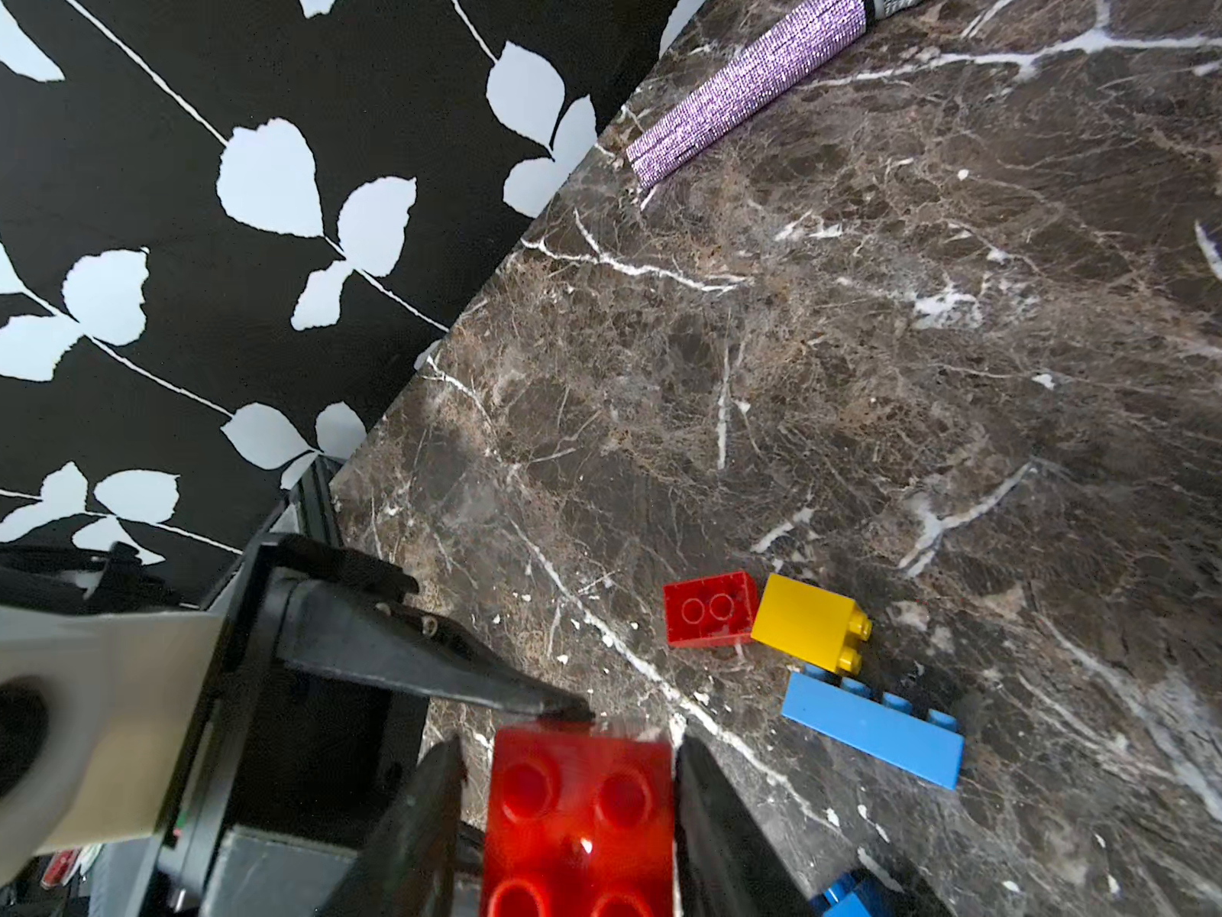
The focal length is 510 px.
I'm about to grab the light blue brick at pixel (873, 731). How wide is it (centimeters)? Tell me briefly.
I'd say 2.4 centimetres.
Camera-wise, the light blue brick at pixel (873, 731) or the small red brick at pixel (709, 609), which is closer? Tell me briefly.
The light blue brick is nearer.
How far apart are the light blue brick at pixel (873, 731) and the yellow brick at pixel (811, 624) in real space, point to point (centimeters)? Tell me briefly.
That's roughly 4.5 centimetres.
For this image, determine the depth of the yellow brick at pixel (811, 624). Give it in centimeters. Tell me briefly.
It's about 23.8 centimetres away.
